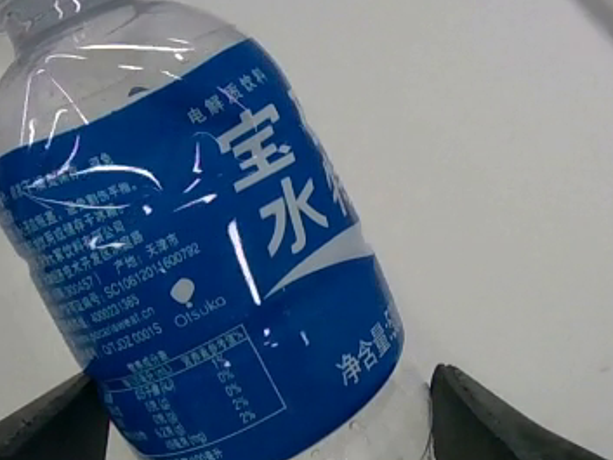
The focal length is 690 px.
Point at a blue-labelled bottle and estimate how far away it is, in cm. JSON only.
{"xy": [174, 205], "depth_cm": 11.7}
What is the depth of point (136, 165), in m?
0.117
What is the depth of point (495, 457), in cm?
10.1
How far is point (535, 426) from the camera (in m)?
0.104
